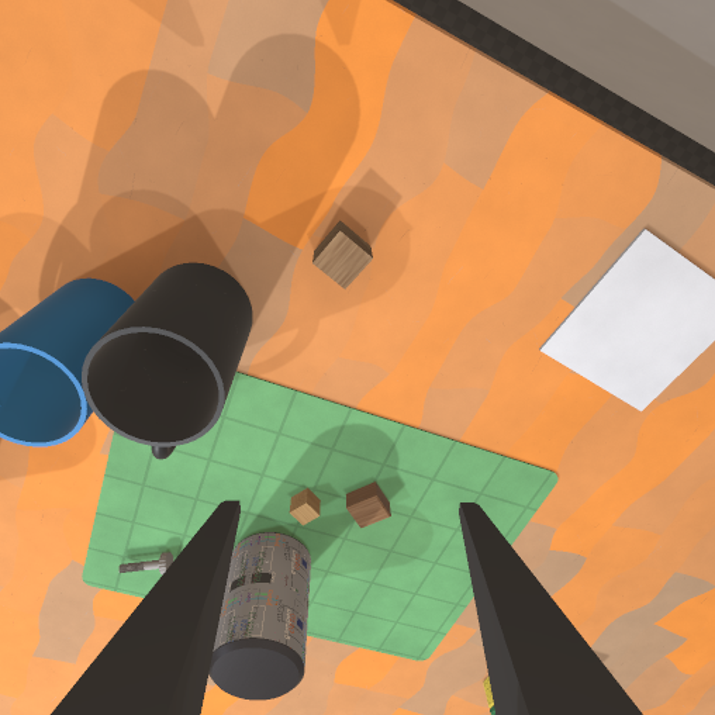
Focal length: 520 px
Compute the depth of the cube at (x=304, y=505) in camera coordinates. Answer in millimeters. Return JSON. Answer: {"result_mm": 440}
How far away does the point at (x=389, y=586) sit from the point where this was shot in millimeters? Return JSON. Answer: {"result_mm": 517}
What is the distance between the camera and the mug at (x=165, y=370) in millimeters? Return JSON. Answer: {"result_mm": 359}
